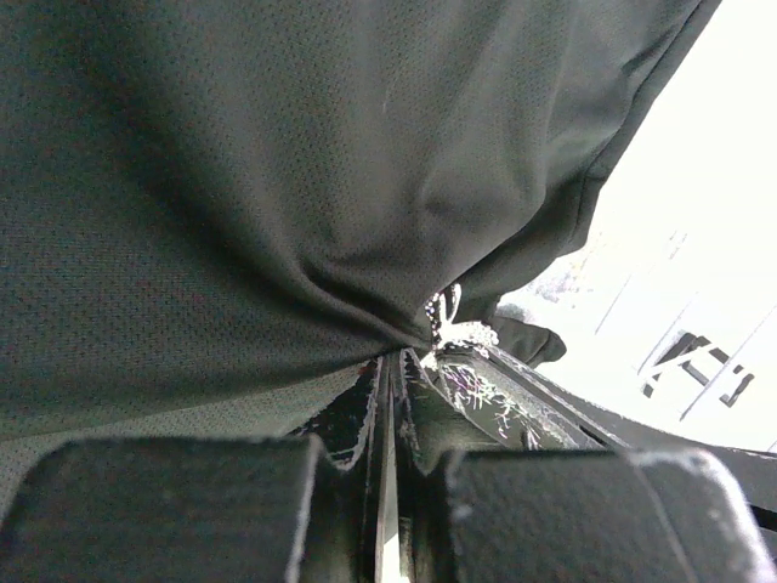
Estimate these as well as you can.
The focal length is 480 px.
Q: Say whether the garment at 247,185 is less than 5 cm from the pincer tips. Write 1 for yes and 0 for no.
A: 0
